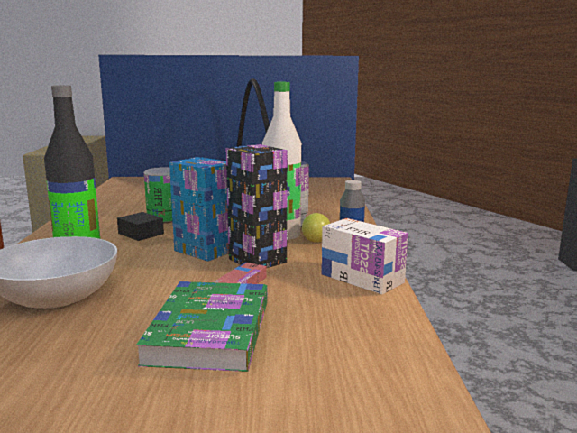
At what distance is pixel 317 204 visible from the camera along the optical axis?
1371mm

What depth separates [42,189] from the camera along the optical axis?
2608 mm

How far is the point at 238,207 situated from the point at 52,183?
302 mm

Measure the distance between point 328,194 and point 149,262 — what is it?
2.024 feet

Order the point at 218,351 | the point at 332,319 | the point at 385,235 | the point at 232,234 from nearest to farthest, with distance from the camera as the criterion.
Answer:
the point at 218,351 → the point at 332,319 → the point at 385,235 → the point at 232,234

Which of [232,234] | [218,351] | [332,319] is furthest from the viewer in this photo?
[232,234]

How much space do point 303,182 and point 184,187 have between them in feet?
0.905

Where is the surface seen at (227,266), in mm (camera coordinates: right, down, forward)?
(-105, 86, 962)

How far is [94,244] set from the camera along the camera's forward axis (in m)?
0.901

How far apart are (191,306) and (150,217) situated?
42.7 cm

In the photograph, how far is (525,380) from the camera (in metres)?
2.084

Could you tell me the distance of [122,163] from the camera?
1.664 m

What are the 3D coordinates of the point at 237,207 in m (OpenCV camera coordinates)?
(-0.086, -0.014, 0.944)

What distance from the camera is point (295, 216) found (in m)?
1.100

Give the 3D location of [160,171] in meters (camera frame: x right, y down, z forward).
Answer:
(-0.272, -0.095, 1.193)

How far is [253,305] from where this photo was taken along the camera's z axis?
0.746m

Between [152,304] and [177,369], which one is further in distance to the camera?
[152,304]

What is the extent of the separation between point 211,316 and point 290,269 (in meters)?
0.261

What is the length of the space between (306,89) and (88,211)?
0.856 meters

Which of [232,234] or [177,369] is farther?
[232,234]

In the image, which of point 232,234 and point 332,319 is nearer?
point 332,319

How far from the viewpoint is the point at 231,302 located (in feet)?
2.474

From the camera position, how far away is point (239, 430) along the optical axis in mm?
540
